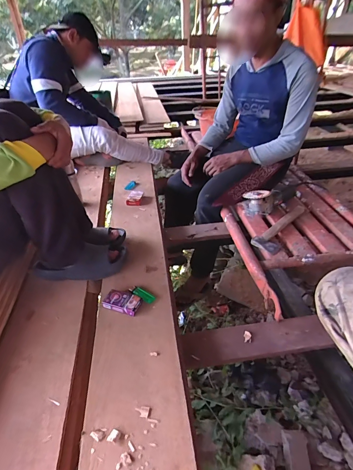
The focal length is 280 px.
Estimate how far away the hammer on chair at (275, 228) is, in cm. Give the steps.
Edges: (253, 246), (305, 208)
Physical span ~ 23.2 cm
Span in the image = sqrt((305 - 253)**2 + (246 - 208)**2) = 64 px
Depth = focal length * physical span / span in the image = 280 * 23.2 / 64 = 101.5 cm
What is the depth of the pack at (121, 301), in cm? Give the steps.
Edges: (106, 296), (139, 306)
Physical span ~ 9.3 cm
Span in the image = sqrt((139 - 106)**2 + (306 - 296)**2) = 34 px
Depth = focal length * physical span / span in the image = 280 * 9.3 / 34 = 76.6 cm
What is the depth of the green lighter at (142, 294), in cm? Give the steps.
Edges: (134, 287), (154, 302)
Physical span ~ 6.9 cm
Span in the image = sqrt((154 - 134)**2 + (302 - 287)**2) = 25 px
Depth = focal length * physical span / span in the image = 280 * 6.9 / 25 = 77.3 cm
